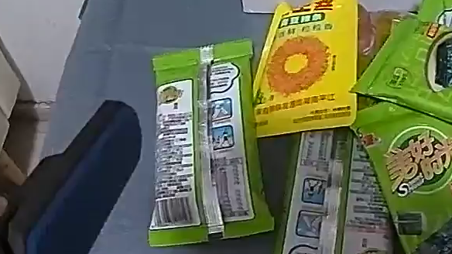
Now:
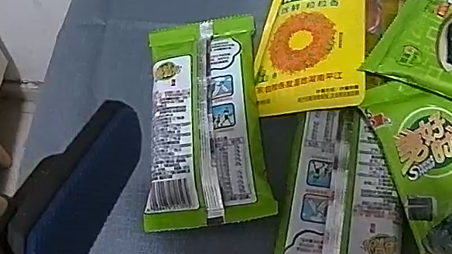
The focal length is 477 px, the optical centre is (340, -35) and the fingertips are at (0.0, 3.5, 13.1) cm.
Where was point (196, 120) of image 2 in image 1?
[197, 141]
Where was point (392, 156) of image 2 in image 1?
[382, 173]
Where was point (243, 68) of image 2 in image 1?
[242, 91]
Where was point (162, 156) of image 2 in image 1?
[165, 176]
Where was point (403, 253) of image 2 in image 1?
out of view
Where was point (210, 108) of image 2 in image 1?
[210, 130]
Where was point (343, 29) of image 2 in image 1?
[336, 52]
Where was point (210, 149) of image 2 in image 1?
[211, 169]
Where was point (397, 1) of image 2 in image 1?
[390, 23]
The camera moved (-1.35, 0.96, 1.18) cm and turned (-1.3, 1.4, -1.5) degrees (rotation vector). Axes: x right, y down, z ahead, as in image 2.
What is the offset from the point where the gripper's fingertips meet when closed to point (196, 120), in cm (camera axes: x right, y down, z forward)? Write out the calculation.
Match in image 1: (197, 141)
Lens distortion: too large to triangulate
Estimated depth ≈ 27.1 cm
Right of the camera ≈ -8.7 cm
Down from the camera ≈ 9.4 cm
From the fingertips = (right, down, depth) - fingertips = (-8.7, 9.4, 27.1) - (0.0, 3.5, 13.1) = (-8.7, 5.9, 14.0) cm
Between the fingers? no
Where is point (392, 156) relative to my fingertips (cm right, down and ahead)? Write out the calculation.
Match in image 1: (382, 173)
Lens distortion: significant, but it mostly cancels in the depth
Corrected for the turn = (382, 173) rotated by (1.3, -1.4, 1.5) degrees = (365, 161)
Shift in x = 365 - 392 = -27 px
Pixels from centre = 365 - 340 = 25 px
Depth = (focal length * move right - pixels from centre * move ahead) / shift = (477 * (-1.35) - 25 * 1.18) / (-27) = (-643.95 - 29.5) / (-27) = -673.45 / (-27) = 24.9 cm
Right of the camera ≈ 2.9 cm
Down from the camera ≈ 10.6 cm
From the fingertips = (right, down, depth) - fingertips = (2.9, 10.6, 24.9) - (0.0, 3.5, 13.1) = (2.9, 7.1, 11.8) cm
Between the fingers? no
